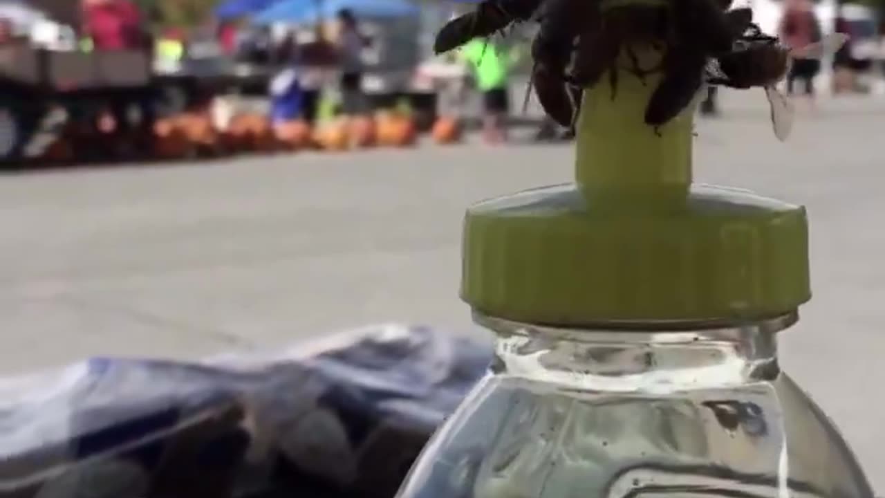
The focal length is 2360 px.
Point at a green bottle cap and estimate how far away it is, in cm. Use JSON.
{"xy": [634, 234], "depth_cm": 24.7}
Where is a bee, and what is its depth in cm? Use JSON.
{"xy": [768, 70], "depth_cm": 25.5}
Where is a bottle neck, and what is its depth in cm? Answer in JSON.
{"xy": [639, 355], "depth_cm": 25.9}
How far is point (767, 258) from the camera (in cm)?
25.1
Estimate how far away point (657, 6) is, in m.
0.25
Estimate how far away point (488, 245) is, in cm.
25.5
